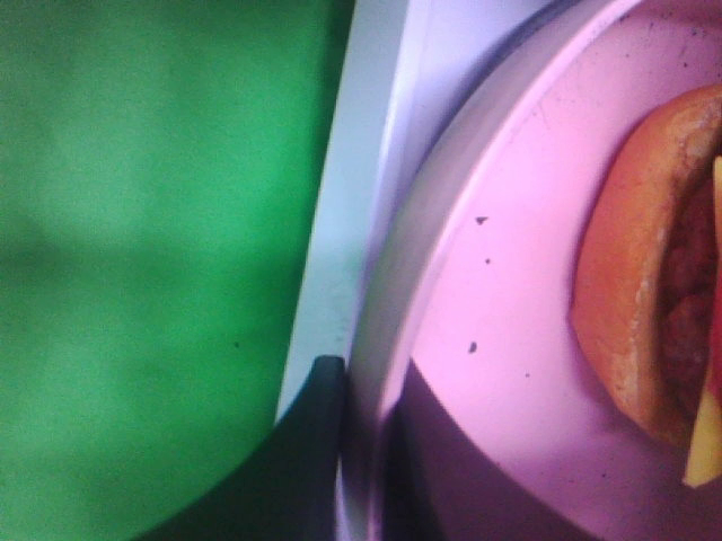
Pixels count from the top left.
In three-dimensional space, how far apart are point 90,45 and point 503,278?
approximately 124 mm

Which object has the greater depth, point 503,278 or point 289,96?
point 289,96

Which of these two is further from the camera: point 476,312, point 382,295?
point 476,312

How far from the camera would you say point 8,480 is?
approximately 153 mm

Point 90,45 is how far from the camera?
approximately 151 mm

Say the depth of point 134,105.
approximately 159 mm

